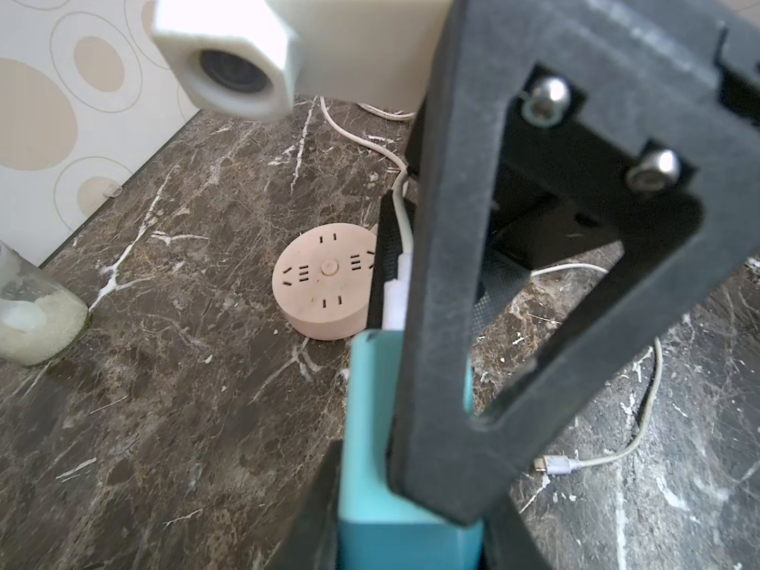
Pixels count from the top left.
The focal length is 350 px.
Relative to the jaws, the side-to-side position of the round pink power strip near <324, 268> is 0.070 meters left.
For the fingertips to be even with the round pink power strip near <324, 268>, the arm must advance 0.203 meters.
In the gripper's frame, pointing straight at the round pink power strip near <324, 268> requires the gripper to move down.
